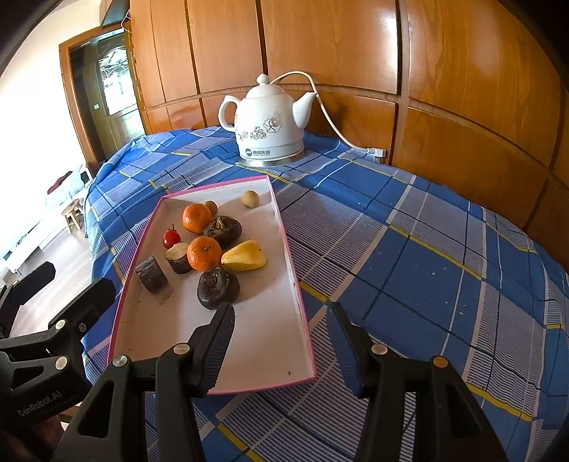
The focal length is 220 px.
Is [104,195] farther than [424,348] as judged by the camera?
Yes

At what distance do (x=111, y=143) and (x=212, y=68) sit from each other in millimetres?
3930

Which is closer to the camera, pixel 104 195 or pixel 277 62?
pixel 277 62

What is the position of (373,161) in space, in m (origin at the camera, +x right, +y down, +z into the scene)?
(0.211, -0.197, 0.435)

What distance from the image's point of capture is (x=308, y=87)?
44.5cm

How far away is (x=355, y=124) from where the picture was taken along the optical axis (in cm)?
43.7

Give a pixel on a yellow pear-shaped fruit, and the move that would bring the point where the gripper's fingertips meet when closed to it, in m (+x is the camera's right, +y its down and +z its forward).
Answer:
(245,261), offset (-0.036, -0.023, 0.091)

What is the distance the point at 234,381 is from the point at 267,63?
0.695 meters

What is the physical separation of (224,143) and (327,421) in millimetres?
615

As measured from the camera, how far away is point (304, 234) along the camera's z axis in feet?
0.907

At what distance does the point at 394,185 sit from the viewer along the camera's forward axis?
356 mm

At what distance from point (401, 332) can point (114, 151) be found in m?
4.684

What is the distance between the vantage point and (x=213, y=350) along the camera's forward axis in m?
0.076

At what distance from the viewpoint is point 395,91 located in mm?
322

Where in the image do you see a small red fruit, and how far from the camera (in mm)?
[170,238], 259 mm

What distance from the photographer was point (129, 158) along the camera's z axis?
26.48 inches

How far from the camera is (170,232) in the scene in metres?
0.261

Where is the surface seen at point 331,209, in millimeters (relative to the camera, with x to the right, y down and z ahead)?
(76, -57, 312)

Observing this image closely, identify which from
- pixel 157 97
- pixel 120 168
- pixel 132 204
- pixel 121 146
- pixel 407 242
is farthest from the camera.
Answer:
pixel 121 146

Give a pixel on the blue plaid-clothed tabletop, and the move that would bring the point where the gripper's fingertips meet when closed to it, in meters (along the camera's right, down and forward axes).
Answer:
(409,248), offset (0.169, -0.035, 0.122)
